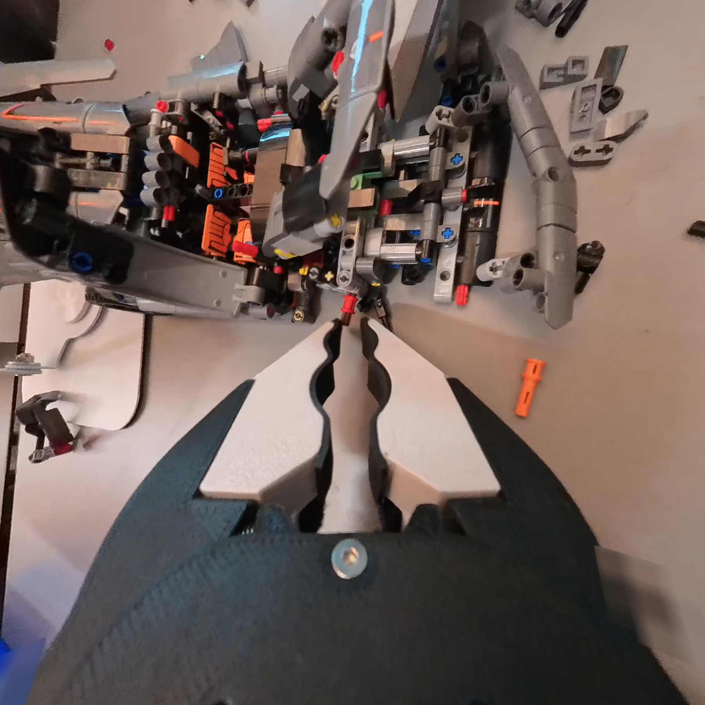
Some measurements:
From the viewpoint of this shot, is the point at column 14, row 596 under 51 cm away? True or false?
True

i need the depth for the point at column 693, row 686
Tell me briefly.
Around 10.2 cm.

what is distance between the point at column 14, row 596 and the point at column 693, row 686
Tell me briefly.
Approximately 47.0 cm.

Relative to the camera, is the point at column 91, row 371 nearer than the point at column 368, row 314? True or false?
False

